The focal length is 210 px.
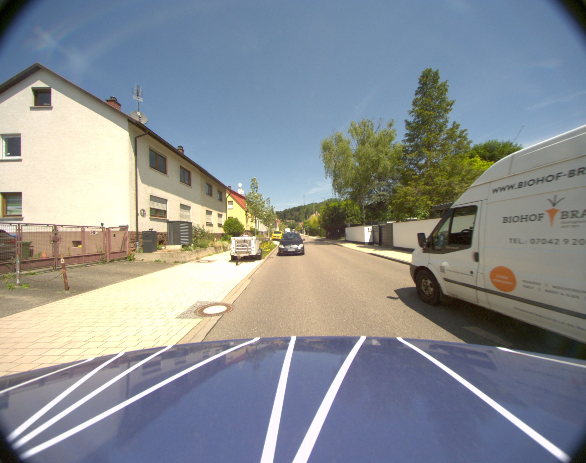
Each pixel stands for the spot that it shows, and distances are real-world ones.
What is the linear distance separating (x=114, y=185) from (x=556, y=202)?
47.9 feet

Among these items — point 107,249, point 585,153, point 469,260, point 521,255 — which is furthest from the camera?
point 107,249

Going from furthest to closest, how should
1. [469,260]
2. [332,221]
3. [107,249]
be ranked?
[332,221]
[107,249]
[469,260]

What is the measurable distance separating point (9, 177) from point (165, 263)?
352 inches

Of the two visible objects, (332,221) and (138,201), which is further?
(332,221)

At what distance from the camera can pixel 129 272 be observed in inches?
335

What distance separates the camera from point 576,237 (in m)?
1.98

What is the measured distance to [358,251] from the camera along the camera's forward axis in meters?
15.5

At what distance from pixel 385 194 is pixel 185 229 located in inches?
1034

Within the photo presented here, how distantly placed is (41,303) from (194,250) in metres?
7.08

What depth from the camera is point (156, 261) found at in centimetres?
1054

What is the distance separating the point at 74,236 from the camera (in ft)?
34.0

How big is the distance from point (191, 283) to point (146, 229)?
7133mm

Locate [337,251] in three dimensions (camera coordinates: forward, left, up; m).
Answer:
(16.02, -3.36, -1.39)

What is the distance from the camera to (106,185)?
10.4m

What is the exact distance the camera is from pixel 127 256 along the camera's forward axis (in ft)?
34.2

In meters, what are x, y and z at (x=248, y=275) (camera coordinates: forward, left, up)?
(8.15, 1.80, -1.65)

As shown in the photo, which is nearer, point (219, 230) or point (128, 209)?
point (128, 209)

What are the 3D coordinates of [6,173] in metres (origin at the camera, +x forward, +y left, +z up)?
(10.36, 14.51, 3.03)

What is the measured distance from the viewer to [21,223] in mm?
10386

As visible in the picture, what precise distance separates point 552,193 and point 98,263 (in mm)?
13179

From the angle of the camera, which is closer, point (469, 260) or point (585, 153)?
point (585, 153)

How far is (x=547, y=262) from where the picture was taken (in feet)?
7.18
